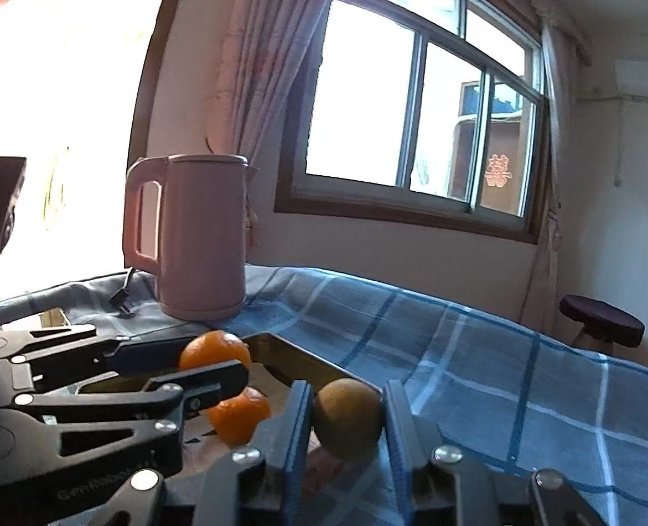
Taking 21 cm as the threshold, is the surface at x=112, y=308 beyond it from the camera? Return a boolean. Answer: True
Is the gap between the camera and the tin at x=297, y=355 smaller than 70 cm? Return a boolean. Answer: True
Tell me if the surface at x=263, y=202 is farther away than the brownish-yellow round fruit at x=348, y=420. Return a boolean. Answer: True
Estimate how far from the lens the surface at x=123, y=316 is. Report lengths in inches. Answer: Around 16.4 in.
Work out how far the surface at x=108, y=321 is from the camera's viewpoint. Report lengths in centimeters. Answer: Roughly 38.9 cm.
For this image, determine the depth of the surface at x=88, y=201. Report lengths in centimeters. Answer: Roughly 99.7 cm.
